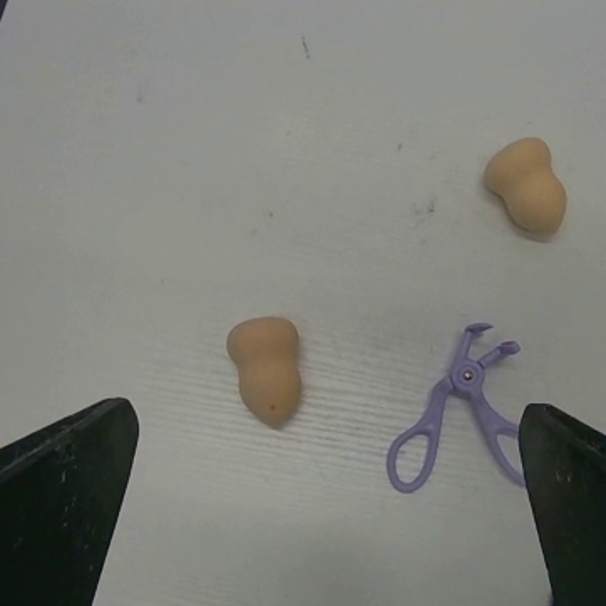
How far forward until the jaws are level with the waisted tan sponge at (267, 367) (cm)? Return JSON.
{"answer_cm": 12}
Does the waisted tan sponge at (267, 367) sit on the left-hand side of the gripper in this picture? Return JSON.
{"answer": true}
